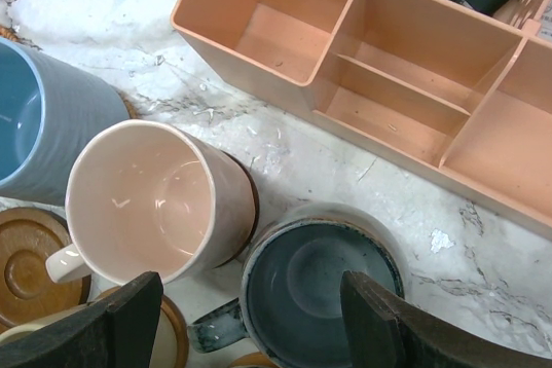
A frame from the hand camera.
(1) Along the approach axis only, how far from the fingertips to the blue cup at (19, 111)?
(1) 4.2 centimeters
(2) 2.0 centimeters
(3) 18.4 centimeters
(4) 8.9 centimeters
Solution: 3
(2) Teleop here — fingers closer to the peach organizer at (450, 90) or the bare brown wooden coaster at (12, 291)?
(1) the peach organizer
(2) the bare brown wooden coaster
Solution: 1
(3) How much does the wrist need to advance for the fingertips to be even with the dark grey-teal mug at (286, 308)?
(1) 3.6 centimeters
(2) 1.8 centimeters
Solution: 1
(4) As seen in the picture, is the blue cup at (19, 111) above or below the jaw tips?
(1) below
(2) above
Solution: 2
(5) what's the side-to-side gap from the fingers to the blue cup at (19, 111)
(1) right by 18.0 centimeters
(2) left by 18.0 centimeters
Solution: 2
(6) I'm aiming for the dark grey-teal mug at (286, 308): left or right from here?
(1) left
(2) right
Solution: 2
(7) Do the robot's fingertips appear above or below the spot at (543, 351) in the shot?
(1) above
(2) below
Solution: 1
